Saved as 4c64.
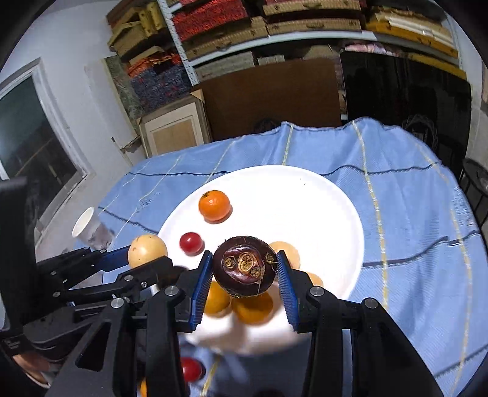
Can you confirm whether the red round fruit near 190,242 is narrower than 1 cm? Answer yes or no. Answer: No
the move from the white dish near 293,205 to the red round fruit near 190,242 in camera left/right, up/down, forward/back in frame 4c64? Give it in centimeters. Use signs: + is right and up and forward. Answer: [-13.6, -4.6, -2.3]
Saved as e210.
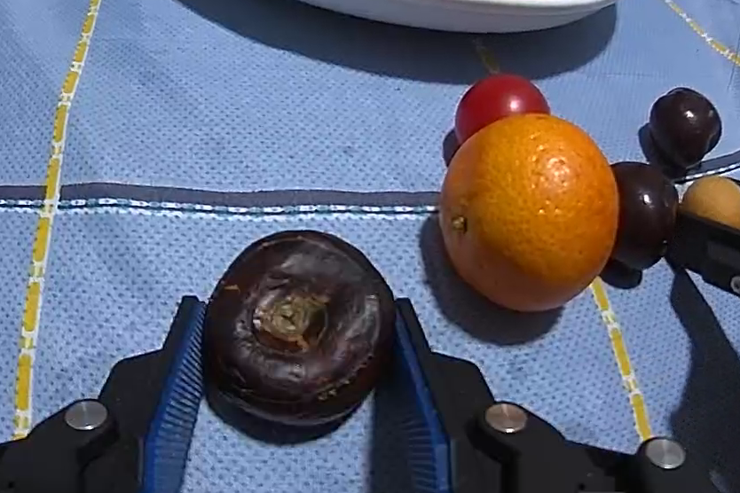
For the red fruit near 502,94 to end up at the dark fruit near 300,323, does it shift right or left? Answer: left
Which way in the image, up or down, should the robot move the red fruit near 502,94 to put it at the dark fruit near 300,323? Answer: down
